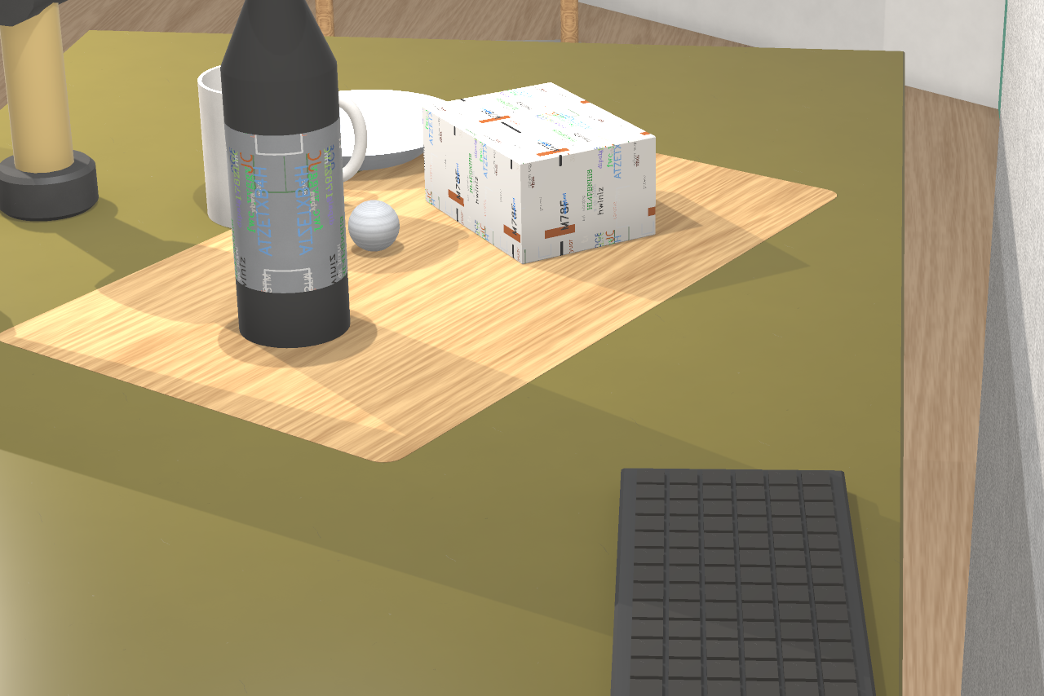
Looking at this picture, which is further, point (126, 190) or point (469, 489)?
point (126, 190)

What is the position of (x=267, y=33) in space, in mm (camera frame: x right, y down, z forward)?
(-163, -201, 1503)

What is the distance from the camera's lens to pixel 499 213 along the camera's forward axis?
5.652ft

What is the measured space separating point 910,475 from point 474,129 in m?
1.699

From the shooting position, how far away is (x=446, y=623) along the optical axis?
1246 millimetres

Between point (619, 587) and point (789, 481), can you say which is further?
point (789, 481)

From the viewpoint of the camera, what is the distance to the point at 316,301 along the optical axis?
1571 mm

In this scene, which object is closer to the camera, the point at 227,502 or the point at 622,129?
the point at 227,502

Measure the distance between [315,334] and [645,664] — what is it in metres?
0.482

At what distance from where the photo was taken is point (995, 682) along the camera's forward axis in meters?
1.893

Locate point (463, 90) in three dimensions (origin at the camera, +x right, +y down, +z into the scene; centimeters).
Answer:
(-5.2, -22.8, 208.9)

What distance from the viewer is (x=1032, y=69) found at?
5.815 feet

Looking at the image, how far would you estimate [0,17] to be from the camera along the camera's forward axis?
1.749m

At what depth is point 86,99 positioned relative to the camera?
2.086 m

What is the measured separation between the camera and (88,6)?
18.409ft

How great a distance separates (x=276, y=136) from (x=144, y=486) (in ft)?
0.846

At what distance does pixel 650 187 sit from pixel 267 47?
1.172 ft
